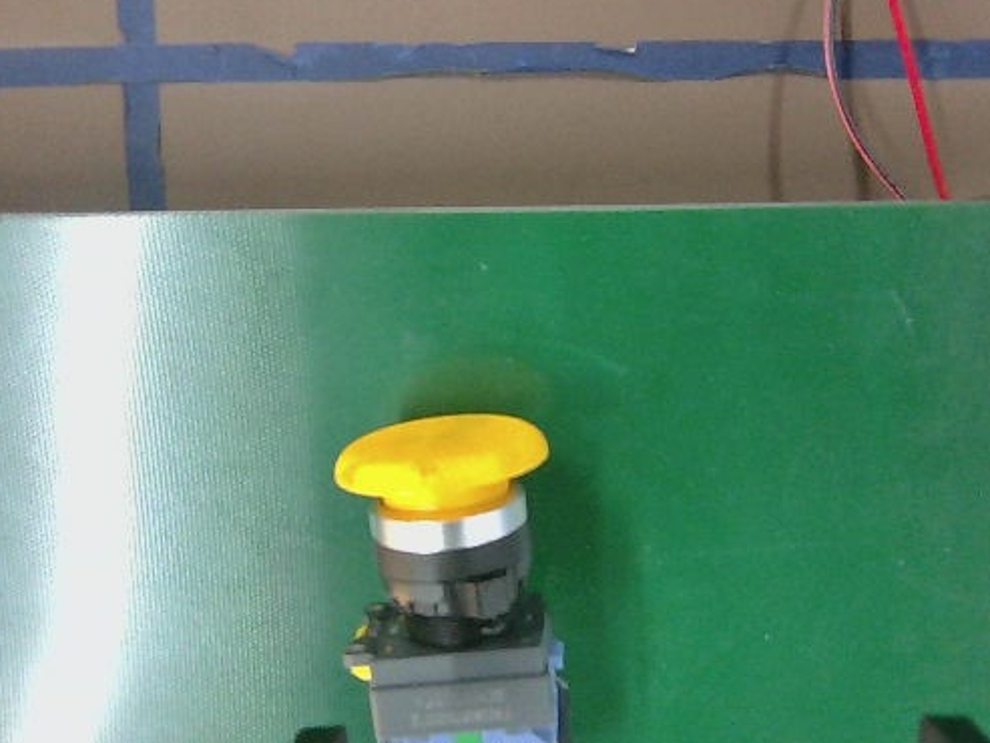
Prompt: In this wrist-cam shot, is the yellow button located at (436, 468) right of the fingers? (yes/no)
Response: no

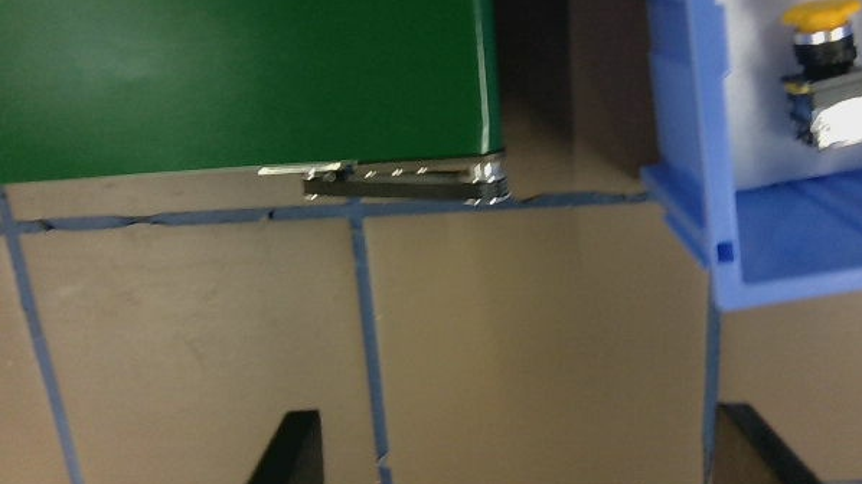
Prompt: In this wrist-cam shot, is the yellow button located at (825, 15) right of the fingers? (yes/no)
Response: yes

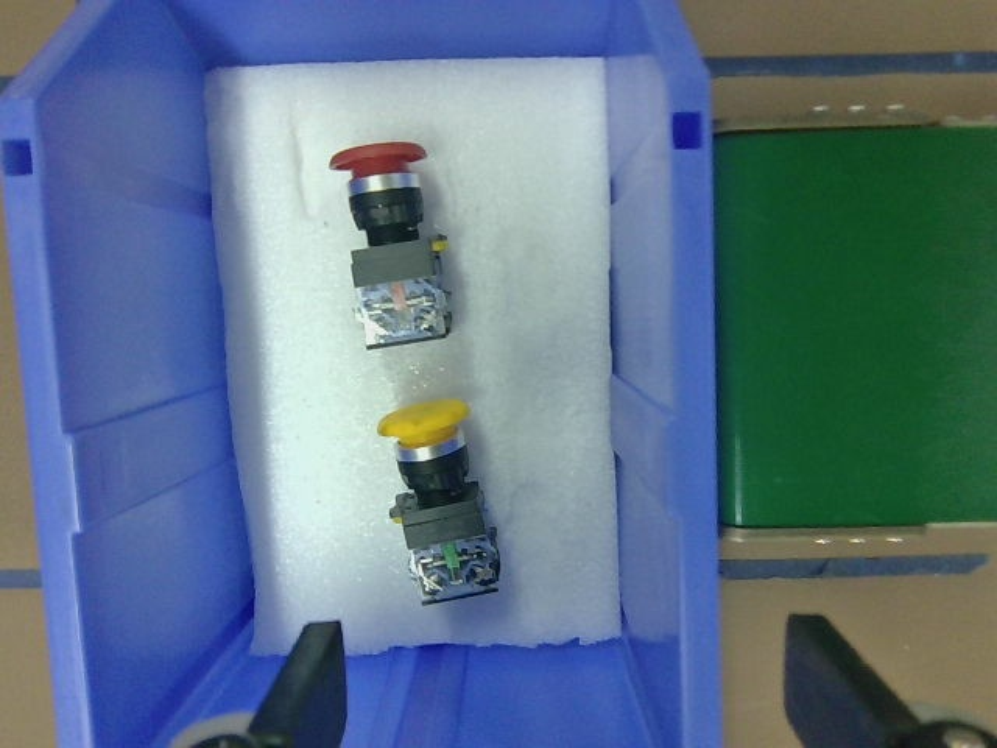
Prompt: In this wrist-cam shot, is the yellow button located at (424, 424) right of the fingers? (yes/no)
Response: no

